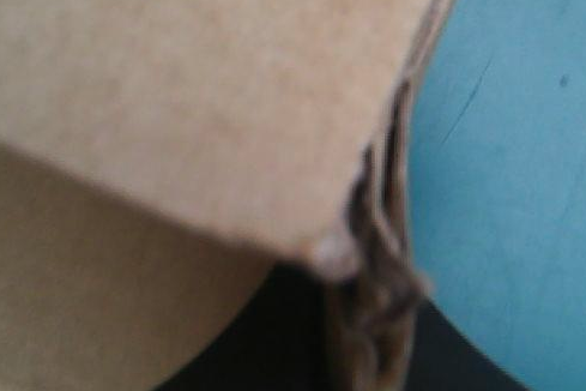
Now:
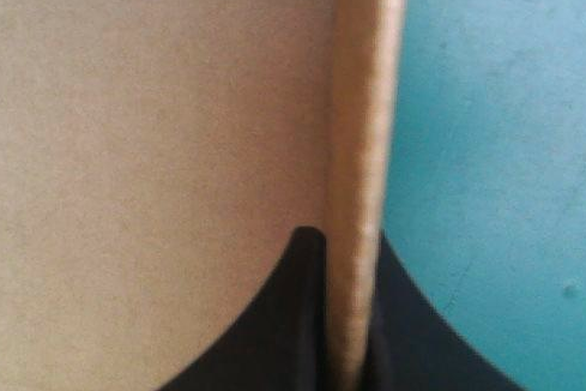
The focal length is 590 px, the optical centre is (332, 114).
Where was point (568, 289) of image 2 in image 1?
[567, 81]
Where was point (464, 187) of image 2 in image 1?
out of view
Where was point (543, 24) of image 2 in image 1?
out of view
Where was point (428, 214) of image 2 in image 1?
[461, 18]
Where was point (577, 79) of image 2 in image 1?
out of view
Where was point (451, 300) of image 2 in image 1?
[477, 89]
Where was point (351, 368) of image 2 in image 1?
on the gripper
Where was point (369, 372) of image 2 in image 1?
on the gripper
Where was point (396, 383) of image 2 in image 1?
on the gripper
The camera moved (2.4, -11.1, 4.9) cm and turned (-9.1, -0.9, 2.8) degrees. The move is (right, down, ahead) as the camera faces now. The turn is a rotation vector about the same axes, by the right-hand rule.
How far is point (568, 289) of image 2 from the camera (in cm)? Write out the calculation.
Match in image 1: (567, 81)
Lens distortion: small
Without the rotation = (567, 81) rotated by (9.1, 0.9, -2.8) degrees = (579, -27)
Disparity in y = -27 - 289 = -316 px
Pixels from centre = -27 - 114 = -141 px
Depth = (focal length * move down - pixels from centre * move ahead) / disparity = (590 * (-11.1) - (-141) * 4.9) / (-316) = (-6549 - (-690.9)) / (-316) = -5858.1 / (-316) = 18.5 cm
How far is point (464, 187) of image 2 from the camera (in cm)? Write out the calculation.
Match in image 1: out of view, so can't triangulate
Depth: about 18.2 cm
